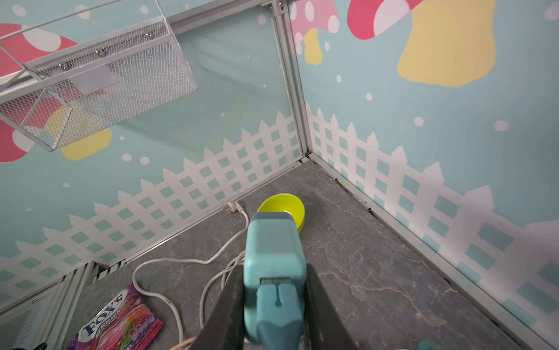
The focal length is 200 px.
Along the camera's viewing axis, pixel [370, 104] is 36.6 cm out.
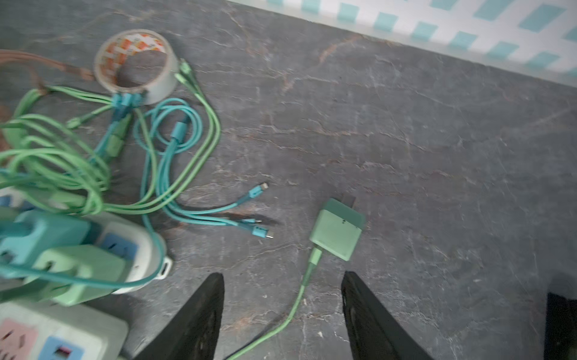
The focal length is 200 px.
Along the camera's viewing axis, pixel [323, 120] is 26.0 cm out.
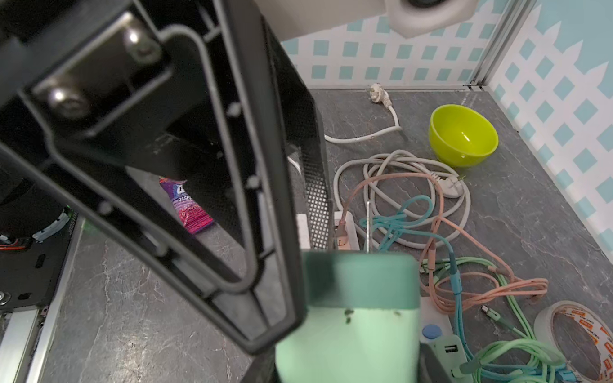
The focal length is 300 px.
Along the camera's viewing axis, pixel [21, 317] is 33.7 cm out.
